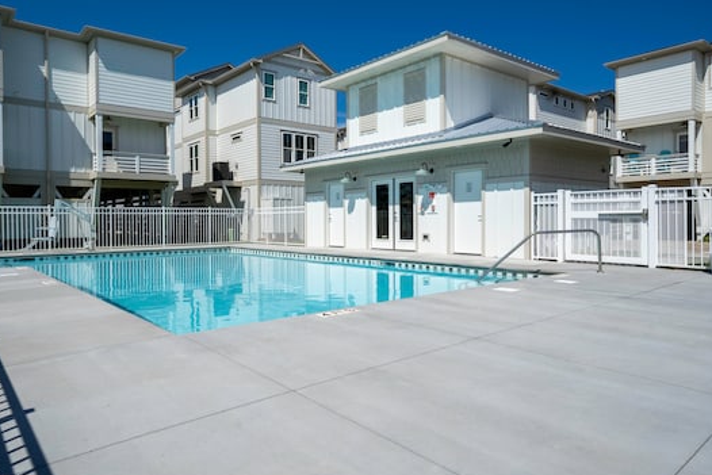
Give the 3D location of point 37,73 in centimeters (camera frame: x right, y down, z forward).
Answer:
(-1216, -624, 1749)

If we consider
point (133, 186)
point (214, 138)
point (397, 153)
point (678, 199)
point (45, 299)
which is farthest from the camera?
point (214, 138)

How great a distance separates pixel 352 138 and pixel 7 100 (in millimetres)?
12812

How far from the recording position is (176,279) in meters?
11.1

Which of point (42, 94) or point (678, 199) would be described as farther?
point (42, 94)

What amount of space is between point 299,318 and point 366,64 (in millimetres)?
11773

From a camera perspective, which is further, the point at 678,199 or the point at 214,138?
the point at 214,138

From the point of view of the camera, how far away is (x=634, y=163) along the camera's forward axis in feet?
70.7

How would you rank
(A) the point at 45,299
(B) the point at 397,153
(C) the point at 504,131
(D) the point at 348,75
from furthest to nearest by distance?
(D) the point at 348,75, (B) the point at 397,153, (C) the point at 504,131, (A) the point at 45,299

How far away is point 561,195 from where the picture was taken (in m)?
10.5

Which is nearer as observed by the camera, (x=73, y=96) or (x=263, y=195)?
(x=73, y=96)

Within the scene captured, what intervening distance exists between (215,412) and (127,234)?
16.8 metres

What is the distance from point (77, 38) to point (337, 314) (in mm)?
18940

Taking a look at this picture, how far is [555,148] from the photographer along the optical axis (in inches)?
459

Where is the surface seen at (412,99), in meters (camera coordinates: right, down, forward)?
(1.68, -4.17, 14.32)

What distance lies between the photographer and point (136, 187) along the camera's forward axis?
63.6ft

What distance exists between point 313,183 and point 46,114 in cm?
1070

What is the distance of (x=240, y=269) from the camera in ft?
42.2

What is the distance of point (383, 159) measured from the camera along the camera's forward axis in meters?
14.2

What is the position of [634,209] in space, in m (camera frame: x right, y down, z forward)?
(5.34, -0.55, 9.38)

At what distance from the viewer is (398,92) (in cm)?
1473

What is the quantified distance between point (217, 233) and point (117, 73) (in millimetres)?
7488

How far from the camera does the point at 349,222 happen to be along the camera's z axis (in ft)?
51.1
